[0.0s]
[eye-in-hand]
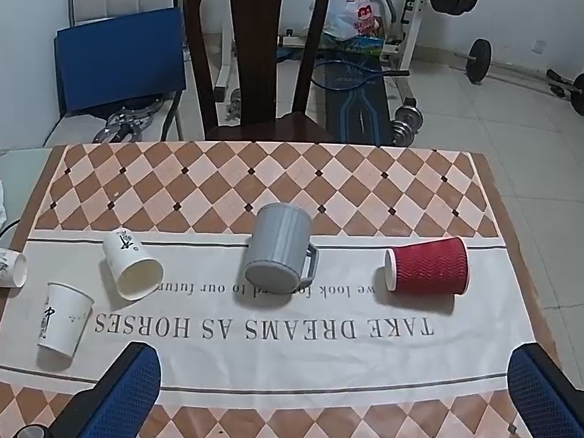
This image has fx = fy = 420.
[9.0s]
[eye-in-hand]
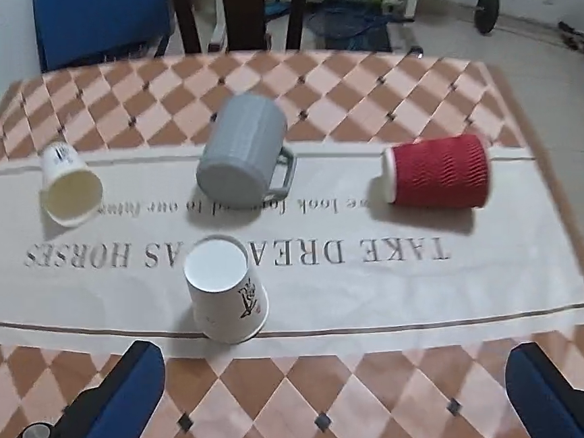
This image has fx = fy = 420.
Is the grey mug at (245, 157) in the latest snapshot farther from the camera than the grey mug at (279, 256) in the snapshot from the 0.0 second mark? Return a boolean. false
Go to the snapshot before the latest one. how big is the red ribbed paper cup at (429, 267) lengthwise 115 millimetres
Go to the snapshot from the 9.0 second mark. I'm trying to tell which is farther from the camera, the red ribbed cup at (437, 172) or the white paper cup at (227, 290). the red ribbed cup
